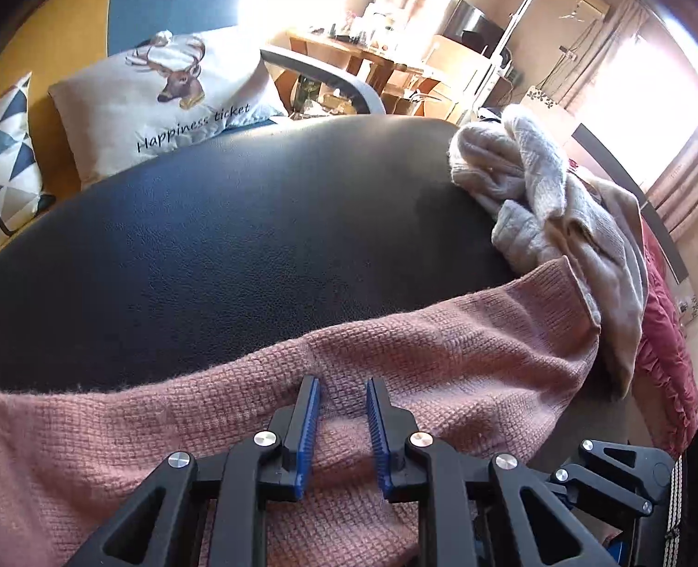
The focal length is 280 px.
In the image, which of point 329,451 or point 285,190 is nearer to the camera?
point 329,451

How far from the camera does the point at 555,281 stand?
17.3 centimetres

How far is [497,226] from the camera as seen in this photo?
0.236 meters

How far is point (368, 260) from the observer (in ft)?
0.597

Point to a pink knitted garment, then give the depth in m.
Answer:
(441, 379), 0.137 m

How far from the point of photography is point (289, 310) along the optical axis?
14.5 centimetres

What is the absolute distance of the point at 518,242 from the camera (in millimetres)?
219

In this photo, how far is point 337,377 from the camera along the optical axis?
0.125 meters

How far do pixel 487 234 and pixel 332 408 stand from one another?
219 millimetres

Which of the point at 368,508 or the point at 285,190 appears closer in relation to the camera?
the point at 368,508

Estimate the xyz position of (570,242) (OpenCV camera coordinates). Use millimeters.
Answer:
(192, -41, 191)

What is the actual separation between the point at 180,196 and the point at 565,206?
0.303 m

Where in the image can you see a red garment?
(667,356)

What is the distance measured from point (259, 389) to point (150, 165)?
20.0cm

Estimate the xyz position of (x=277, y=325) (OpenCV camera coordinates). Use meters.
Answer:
(-0.036, 0.021, 0.139)

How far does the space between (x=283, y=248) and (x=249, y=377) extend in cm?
8.2

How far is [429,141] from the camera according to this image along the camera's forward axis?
1.120ft

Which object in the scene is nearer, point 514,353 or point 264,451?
point 264,451

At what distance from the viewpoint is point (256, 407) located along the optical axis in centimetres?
10.6
